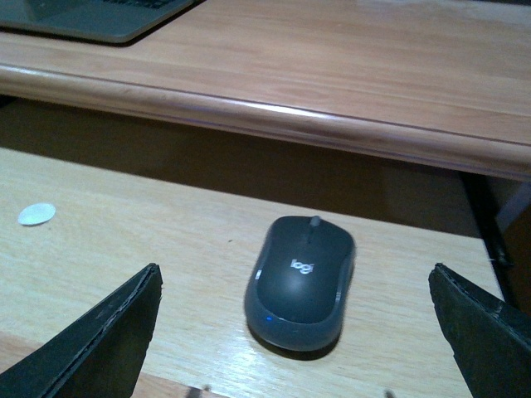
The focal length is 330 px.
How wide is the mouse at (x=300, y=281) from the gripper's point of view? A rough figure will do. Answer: about 6 cm
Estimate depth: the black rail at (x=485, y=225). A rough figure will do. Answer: about 25 cm
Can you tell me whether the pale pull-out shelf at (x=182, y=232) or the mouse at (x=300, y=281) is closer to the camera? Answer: the mouse
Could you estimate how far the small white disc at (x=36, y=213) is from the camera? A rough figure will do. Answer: about 25 cm
